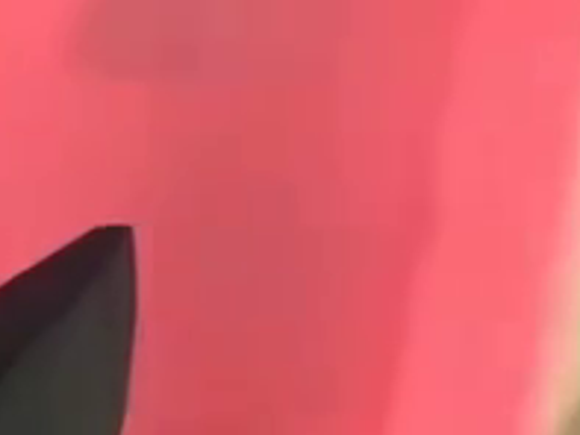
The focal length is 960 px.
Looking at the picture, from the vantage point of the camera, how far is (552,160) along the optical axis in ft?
0.849

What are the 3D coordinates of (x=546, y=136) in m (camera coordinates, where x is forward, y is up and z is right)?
(0.258, 0.022, 0.070)

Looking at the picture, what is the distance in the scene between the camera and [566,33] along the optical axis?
257 millimetres

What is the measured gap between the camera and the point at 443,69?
25.5cm

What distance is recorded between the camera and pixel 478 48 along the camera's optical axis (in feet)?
0.838

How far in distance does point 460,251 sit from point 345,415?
0.173 ft

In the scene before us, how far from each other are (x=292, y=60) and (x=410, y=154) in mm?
40

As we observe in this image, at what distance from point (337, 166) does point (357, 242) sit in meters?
0.021

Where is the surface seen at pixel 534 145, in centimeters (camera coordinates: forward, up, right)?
(25.8, 2.0, 6.7)

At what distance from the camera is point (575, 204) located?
26.0 centimetres

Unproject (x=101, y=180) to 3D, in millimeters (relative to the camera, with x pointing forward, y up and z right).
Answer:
(249, 10, -49)

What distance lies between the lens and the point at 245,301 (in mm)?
254

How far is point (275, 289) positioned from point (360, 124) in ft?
0.160

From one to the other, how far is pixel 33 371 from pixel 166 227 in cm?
17.5

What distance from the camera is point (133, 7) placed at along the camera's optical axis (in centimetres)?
24.6

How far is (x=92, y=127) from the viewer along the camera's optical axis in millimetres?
248

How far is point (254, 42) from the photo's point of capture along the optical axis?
0.250 meters

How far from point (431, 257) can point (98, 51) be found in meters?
0.103
